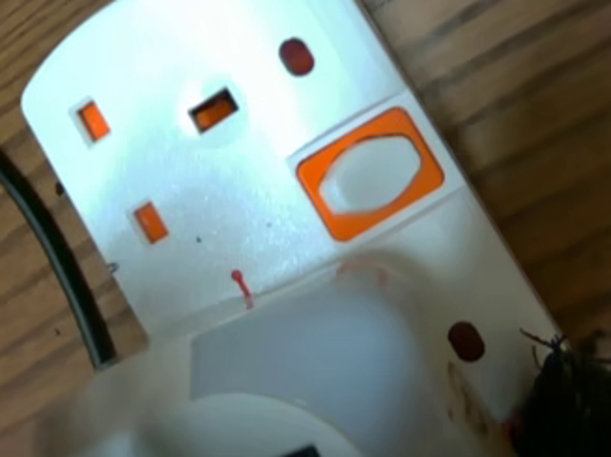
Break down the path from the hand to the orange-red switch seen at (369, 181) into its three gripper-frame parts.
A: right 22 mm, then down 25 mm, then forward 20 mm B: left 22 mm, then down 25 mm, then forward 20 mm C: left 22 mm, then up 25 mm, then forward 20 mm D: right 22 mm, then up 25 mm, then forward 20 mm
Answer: D
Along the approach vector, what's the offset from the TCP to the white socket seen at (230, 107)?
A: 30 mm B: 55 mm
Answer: A
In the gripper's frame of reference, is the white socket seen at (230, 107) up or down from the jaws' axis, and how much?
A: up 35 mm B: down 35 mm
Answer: A
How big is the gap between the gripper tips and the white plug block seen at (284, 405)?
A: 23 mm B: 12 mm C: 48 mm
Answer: A
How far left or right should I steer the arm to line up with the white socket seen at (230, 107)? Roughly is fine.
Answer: left 2 mm
